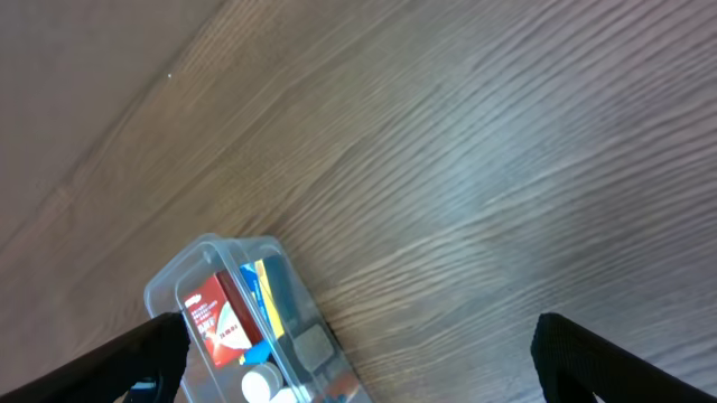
Calculate the distance from the spot at pixel (480, 249) to the spot at pixel (83, 240).
[1] 63.4 centimetres
[2] 35.5 centimetres
[3] 202.2 centimetres
[4] 113.2 centimetres
[1] 63.4 centimetres
Quick one: depth of the spot at pixel (83, 240)?
[1] 114.9 centimetres
[2] 60.6 centimetres
[2] 60.6 centimetres
Distance of the spot at pixel (664, 115) from the lens?
[1] 12.7 centimetres
[2] 129.7 centimetres
[3] 27.5 centimetres
[4] 59.7 centimetres
[3] 27.5 centimetres
Which is the more distant of the spot at pixel (480, 249) and the spot at pixel (618, 184)?
[1] the spot at pixel (618, 184)
[2] the spot at pixel (480, 249)
[2] the spot at pixel (480, 249)
